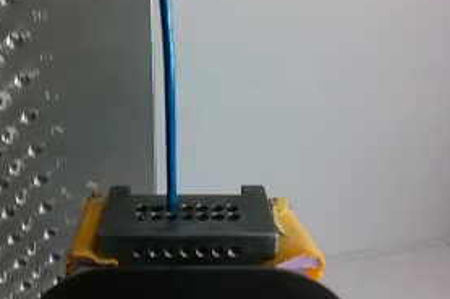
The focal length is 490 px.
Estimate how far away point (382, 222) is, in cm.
135.2
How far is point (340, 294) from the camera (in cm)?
127.5
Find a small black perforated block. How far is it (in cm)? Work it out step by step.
Position in the image: (220, 230)
Edge pixels: (101, 225), (274, 225)
Apparent size = 274 − 101 = 173 px
Actual size ≈ 4.0 cm
Distance = focal length × actual size ÷ apparent size = 490 × 4.0 ÷ 173 = 11.3 cm
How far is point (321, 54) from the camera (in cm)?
101.8
